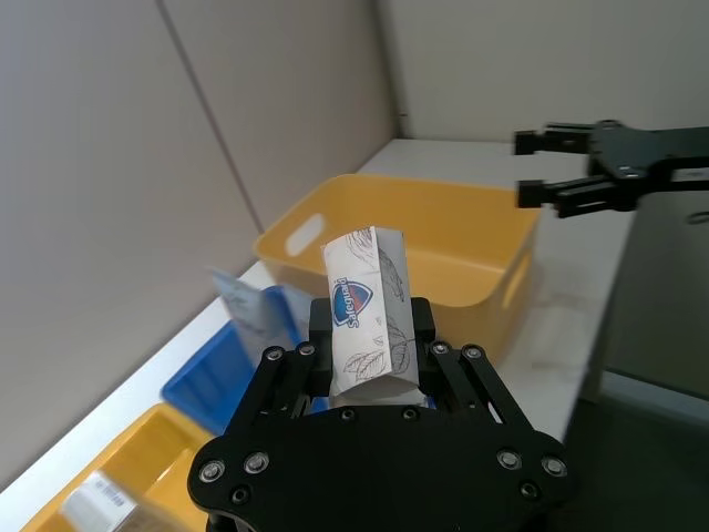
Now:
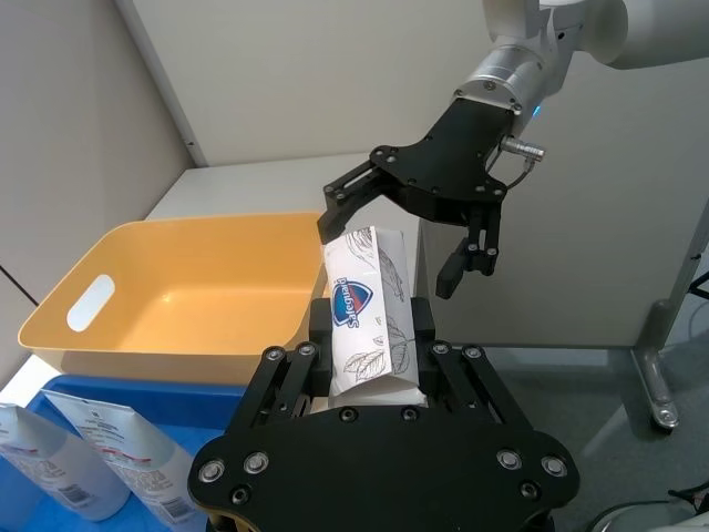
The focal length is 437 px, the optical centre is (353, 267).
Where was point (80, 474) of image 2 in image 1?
hidden
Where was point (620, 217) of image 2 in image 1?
out of view
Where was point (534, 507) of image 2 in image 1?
on the gripper
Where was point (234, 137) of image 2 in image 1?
[446, 113]
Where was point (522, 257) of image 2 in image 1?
out of view
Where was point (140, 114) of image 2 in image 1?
[368, 82]
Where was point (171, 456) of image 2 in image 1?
hidden
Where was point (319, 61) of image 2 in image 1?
[554, 43]
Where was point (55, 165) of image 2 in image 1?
[298, 117]
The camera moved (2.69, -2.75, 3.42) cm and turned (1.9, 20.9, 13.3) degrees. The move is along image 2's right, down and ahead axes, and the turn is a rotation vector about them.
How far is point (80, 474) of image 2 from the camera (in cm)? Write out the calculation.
Same point in image 1: hidden, so can't triangulate
Estimated depth ~ 35.3 cm
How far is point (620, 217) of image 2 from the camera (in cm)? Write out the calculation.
Same point in image 1: out of view, so can't triangulate
Estimated depth ~ 93.8 cm
